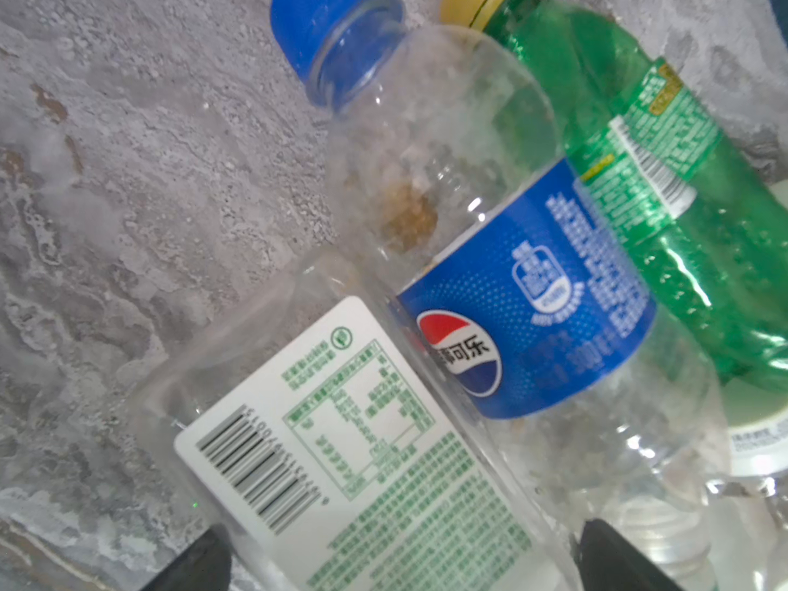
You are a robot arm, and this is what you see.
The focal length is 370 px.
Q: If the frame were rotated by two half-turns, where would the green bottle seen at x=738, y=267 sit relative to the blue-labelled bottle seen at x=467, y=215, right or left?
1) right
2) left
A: 1
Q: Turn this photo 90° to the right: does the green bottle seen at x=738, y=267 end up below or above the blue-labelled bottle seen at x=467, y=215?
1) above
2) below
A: 2
